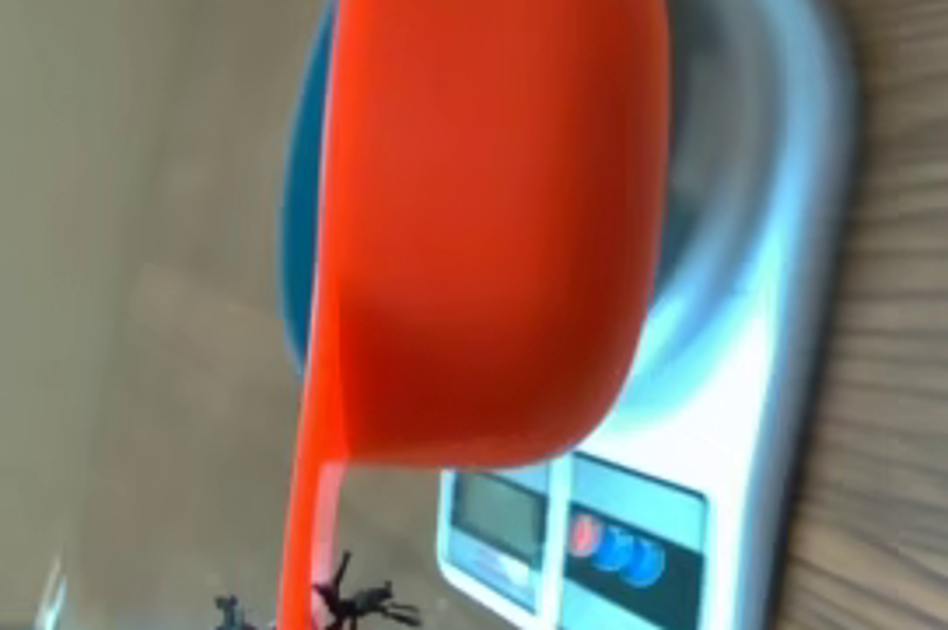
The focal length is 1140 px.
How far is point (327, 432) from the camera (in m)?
0.092
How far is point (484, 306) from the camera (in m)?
0.094
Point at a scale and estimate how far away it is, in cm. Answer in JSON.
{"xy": [613, 544], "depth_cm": 32.4}
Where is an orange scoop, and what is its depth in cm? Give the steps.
Position in the image: (498, 19)
Edge pixels: (312, 324), (632, 355)
Size in the image = sqrt((632 - 312)^2 + (355 - 324)^2) = 321 px
True size ≈ 2.9 cm
Distance = focal length * true size / size in the image = 1140 * 2.9 / 321 = 10.3 cm
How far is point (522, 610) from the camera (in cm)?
36.4
